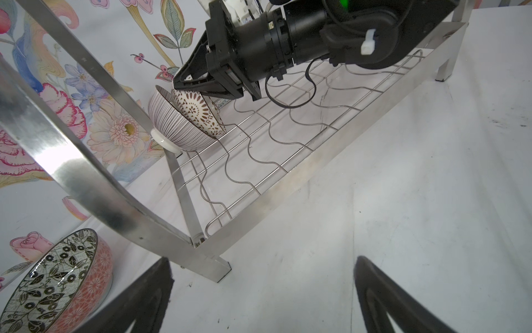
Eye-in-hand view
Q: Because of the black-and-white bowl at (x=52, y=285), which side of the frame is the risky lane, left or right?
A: Left.
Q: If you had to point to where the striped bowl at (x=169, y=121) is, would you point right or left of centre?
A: Left.
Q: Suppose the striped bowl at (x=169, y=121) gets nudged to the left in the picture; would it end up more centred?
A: No.
